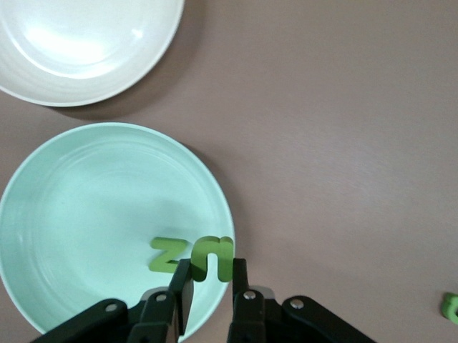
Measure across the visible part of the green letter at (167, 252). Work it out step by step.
Physical span ≈ 3.0 cm
Edge pixels: (166, 271), (169, 238)
Span in pixels = √((169 − 166)² + (271 − 238)²) = 33 px
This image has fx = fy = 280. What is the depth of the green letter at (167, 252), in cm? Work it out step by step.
Depth = focal length × physical span ÷ span in pixels = 280 × 3.0 ÷ 33 = 25.5 cm
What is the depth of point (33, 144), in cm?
25.3
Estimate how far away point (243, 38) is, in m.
0.245
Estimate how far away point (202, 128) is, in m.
0.249
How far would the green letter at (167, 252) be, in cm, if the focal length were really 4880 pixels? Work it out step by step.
Depth = focal length × physical span ÷ span in pixels = 4880 × 3.0 ÷ 33 = 443.6 cm
